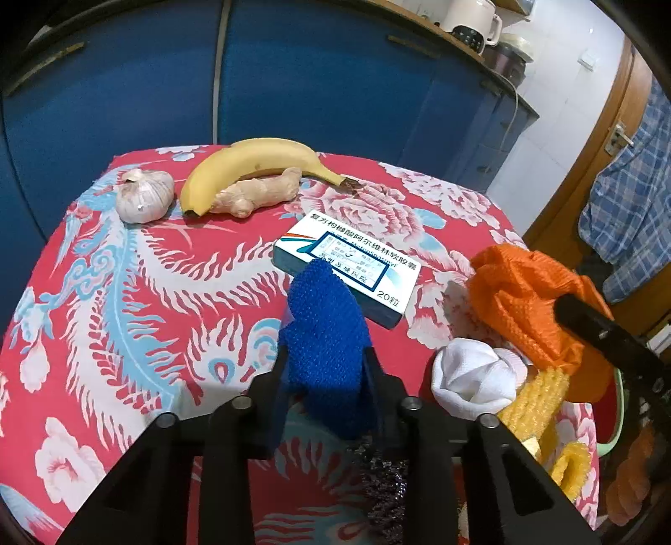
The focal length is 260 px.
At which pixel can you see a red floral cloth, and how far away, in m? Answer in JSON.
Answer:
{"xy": [139, 302], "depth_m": 0.131}

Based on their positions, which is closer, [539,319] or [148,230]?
[539,319]

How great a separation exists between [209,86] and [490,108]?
32.85 inches

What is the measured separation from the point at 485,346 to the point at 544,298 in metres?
0.05

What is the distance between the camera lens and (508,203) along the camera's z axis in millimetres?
1022

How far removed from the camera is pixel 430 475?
0.160 feet

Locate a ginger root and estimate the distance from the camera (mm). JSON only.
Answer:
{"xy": [260, 193], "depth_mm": 189}

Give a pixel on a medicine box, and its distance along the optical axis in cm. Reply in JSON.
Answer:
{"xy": [348, 268], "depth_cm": 15.5}

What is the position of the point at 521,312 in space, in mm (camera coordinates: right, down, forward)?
(102, 13, 109)

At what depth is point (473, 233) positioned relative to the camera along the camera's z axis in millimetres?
258

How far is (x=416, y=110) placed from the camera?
49.9 cm

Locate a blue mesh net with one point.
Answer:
[323, 331]

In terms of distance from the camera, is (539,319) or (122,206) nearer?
(539,319)

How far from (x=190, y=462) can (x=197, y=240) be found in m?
0.15

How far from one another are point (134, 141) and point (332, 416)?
447 mm

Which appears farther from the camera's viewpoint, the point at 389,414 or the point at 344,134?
the point at 344,134

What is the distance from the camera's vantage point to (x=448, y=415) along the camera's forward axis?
0.07 metres

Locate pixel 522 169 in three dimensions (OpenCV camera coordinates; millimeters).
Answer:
(915, -557, 878)

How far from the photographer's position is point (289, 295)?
0.410 feet

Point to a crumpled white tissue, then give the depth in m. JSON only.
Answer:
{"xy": [474, 377], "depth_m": 0.105}

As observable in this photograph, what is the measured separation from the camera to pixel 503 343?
0.560 feet

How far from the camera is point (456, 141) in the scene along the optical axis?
26.09 inches
